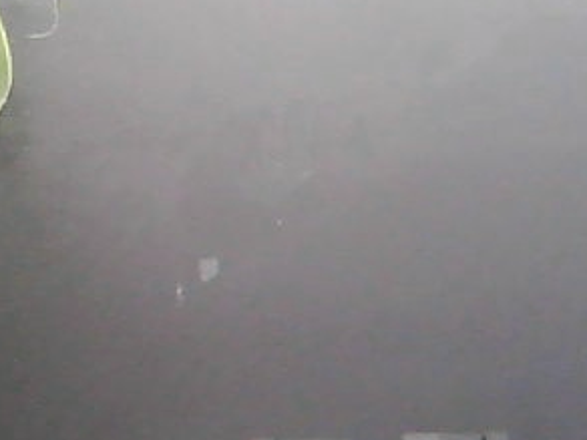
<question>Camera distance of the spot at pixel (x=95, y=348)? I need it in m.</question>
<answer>About 0.352 m.</answer>
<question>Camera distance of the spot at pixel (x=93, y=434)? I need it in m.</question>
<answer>About 0.317 m.</answer>
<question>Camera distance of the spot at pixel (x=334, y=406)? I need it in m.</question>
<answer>About 0.319 m.</answer>
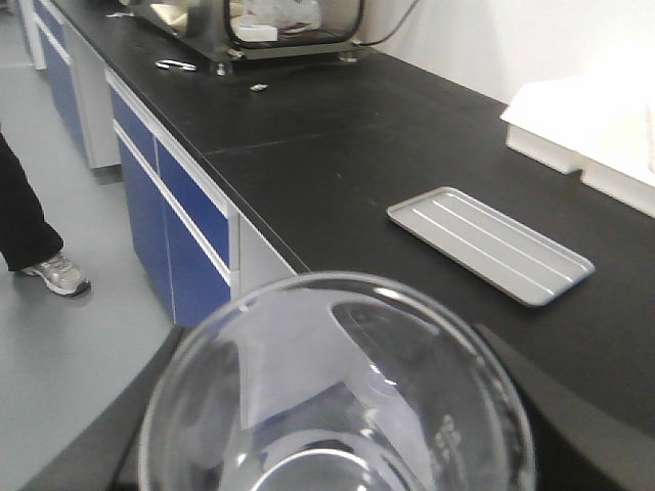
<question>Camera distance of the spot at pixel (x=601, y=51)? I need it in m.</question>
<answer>About 0.984 m.</answer>
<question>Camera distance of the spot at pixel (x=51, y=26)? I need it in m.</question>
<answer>About 1.987 m.</answer>
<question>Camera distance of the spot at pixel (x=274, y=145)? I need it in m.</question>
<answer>About 0.942 m.</answer>
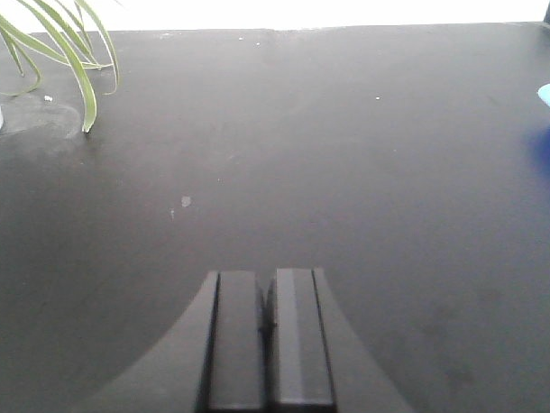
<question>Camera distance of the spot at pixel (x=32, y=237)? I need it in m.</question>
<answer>About 0.338 m.</answer>
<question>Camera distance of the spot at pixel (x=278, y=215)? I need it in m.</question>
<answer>About 0.357 m.</answer>
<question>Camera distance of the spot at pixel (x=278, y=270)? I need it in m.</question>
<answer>About 0.311 m.</answer>
